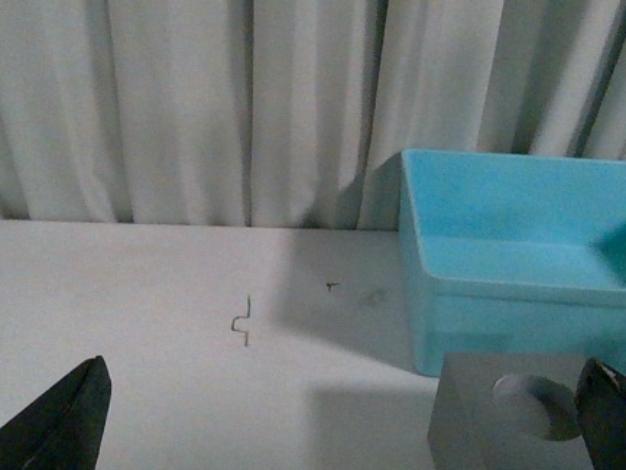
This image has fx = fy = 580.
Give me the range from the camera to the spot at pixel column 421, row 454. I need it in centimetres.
40 centimetres
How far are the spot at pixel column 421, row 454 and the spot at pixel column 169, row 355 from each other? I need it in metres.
0.21 metres
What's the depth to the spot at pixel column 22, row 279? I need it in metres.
0.55 metres
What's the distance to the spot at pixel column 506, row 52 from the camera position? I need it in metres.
0.56 metres
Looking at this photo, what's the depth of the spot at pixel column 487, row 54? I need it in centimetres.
55 centimetres
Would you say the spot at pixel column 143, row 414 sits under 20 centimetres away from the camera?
no
